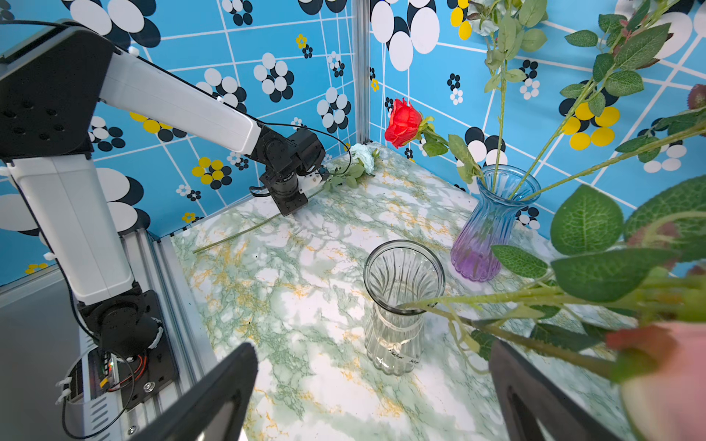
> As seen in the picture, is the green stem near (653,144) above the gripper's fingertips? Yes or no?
yes
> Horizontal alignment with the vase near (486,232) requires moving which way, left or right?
right
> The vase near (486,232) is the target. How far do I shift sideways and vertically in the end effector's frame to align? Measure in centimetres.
right by 21.7 centimetres and down by 14.0 centimetres
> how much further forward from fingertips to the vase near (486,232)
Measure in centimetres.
33.3 centimetres
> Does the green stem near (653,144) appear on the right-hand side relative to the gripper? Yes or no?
yes
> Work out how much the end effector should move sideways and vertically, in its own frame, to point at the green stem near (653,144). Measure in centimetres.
right by 30.3 centimetres and up by 3.4 centimetres
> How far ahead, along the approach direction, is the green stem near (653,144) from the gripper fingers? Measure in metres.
0.206 metres
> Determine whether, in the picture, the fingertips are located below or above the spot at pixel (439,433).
above
